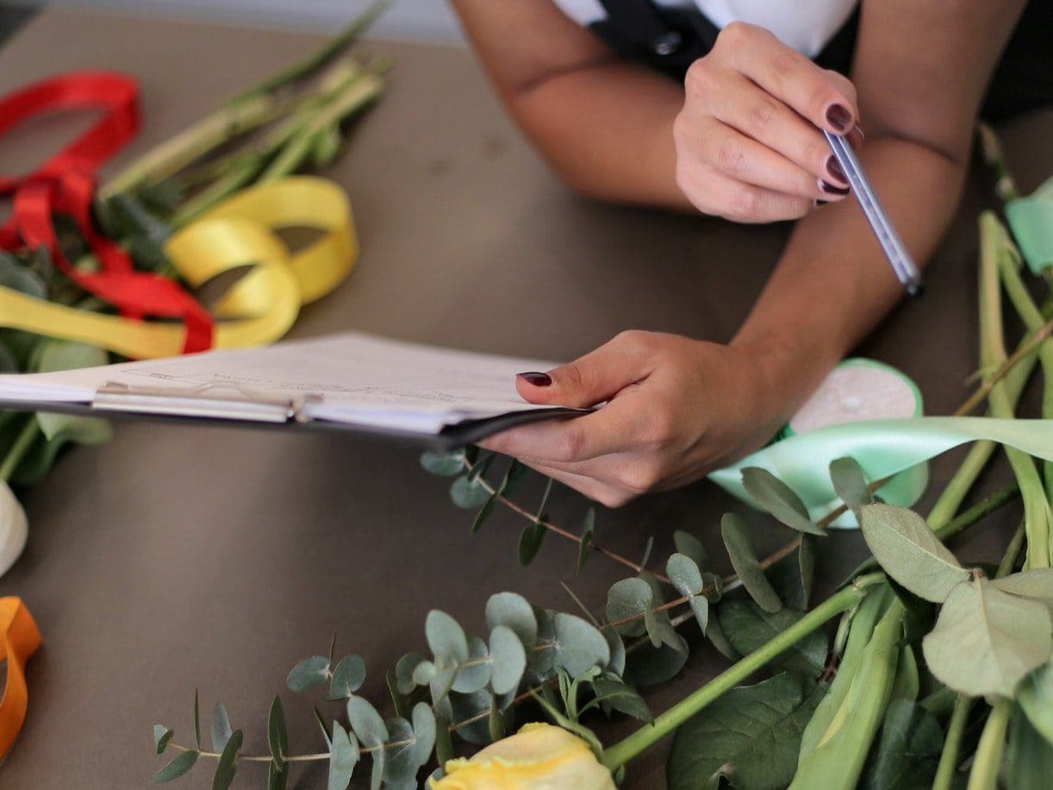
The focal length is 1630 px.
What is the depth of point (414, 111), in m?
1.079
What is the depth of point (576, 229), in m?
0.943
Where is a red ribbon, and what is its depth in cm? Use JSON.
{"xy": [28, 204], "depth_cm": 92.3}
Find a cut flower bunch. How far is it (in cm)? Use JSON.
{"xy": [908, 749], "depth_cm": 60.8}
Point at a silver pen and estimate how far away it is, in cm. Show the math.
Position in the image: (876, 216)
Edges: (829, 131), (918, 293)
Apparent span = √((918 - 829)² + (293 - 131)²) = 185 px
Actual span ≈ 8.1 cm
Distance = focal length × actual span / apparent span = 1630 × 8.1 / 185 = 71.4 cm
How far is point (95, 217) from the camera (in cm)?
95.8
